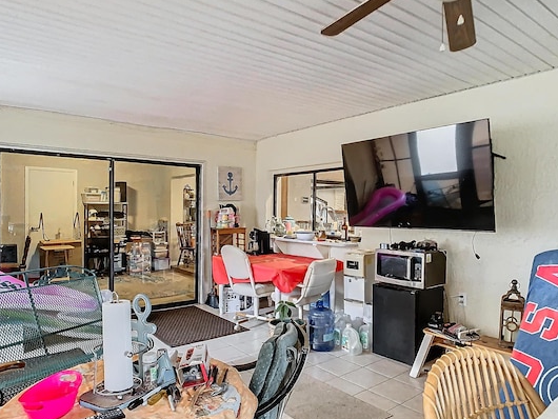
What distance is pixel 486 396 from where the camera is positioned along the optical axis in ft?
4.19

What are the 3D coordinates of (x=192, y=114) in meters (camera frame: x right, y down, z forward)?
(-1.01, -1.10, 4.67)

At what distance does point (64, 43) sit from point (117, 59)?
36cm

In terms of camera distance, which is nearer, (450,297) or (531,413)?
(531,413)

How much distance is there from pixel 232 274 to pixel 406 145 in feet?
8.31

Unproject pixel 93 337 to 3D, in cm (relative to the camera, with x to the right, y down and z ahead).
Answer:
(-138, 95, 293)

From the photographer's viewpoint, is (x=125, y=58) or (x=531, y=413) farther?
(x=125, y=58)

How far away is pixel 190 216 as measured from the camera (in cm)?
605

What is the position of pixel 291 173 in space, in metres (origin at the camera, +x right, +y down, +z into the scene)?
(0.18, -0.53, 5.88)

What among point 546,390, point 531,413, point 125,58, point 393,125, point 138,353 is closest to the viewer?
point 531,413

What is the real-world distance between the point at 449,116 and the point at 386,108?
2.43 feet

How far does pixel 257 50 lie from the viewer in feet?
9.27

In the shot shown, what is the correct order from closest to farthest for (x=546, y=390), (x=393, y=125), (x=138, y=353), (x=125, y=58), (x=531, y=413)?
(x=531, y=413)
(x=138, y=353)
(x=546, y=390)
(x=125, y=58)
(x=393, y=125)

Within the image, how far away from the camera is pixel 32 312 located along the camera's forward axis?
275cm

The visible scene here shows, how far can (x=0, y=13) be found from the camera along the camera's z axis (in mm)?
2298

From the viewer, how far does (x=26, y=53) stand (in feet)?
9.42

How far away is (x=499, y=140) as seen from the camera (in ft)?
11.4

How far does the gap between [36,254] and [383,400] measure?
435 cm

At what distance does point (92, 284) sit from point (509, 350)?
3.29 m

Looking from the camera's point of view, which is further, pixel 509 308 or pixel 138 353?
pixel 509 308

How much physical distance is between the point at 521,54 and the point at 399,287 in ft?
6.93

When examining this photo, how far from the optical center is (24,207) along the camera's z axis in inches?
187

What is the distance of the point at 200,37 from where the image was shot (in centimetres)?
260
